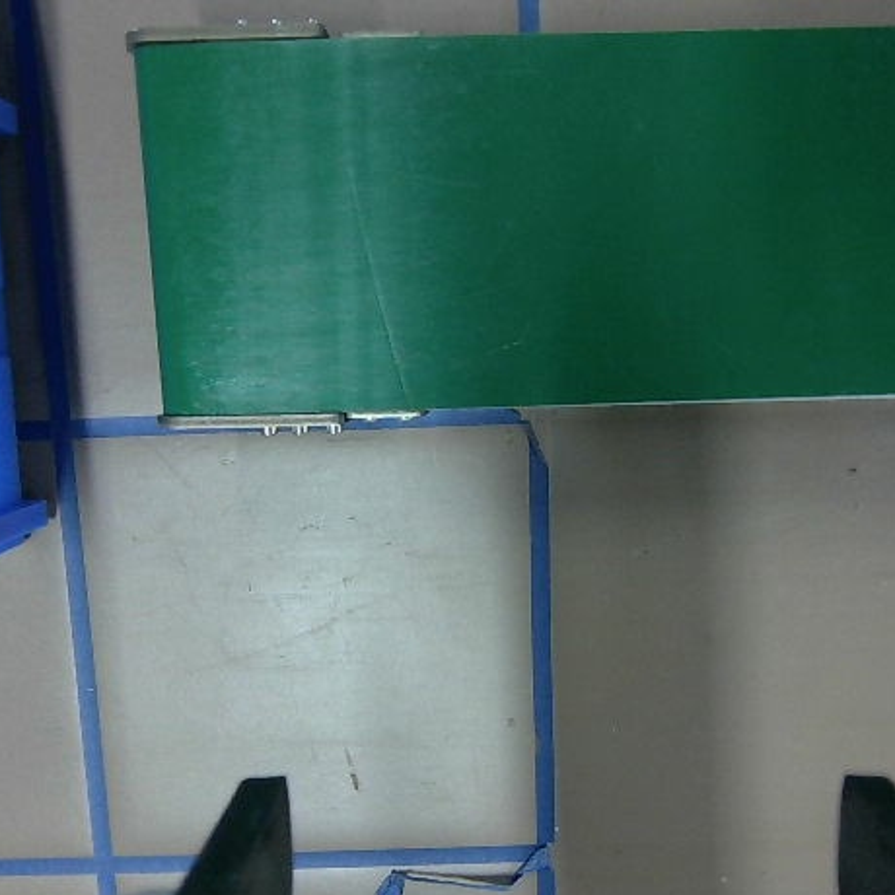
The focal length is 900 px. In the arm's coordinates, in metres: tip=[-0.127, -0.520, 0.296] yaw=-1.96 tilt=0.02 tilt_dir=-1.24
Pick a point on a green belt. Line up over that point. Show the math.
Green belt: pixel (456, 222)
Where the gripper would land: (524, 521)
Error right in the image ≈ -0.029 m
Error up in the image ≈ 0.138 m
Image right, in the arm's axes = (cos(yaw), sin(yaw)) = (cos(-1.96), sin(-1.96)) = (-0.379, -0.925)
Image up, in the arm's axes = (-sin(yaw), cos(yaw)) = (0.925, -0.379)
Move = error right * image right + error up * image up = -0.029 * (-0.379, -0.925) + 0.138 * (0.925, -0.379) = (0.139, -0.025) m
Target = tip + move = (-0.127, -0.520) + (0.139, -0.025) = (0.012, -0.545) m
Length of the move = sqrt(0.139^2 + (-0.025)^2) = 0.141 m
Lined up before the move (within 0.02 m)? 0.141 >= 0.02, so no
